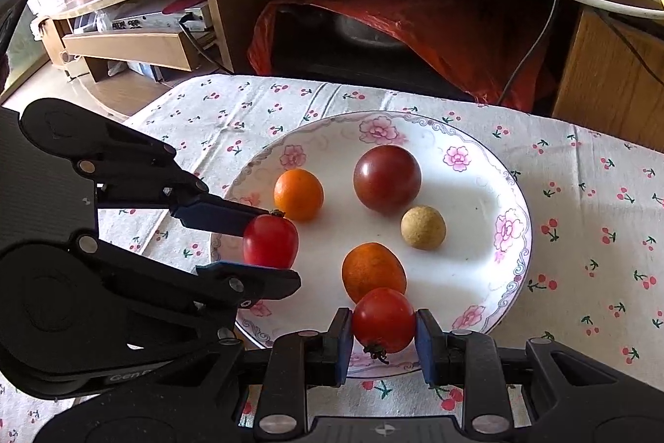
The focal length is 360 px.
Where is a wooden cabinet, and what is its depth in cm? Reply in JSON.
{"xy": [630, 80], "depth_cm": 23.2}
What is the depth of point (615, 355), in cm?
17.2
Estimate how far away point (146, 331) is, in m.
0.092
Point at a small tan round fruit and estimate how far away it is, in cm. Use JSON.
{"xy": [423, 228], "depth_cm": 20.1}
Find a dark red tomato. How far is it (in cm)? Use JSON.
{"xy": [386, 177], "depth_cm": 20.9}
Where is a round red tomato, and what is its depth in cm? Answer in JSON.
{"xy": [382, 310], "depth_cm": 14.1}
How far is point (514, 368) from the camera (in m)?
0.084
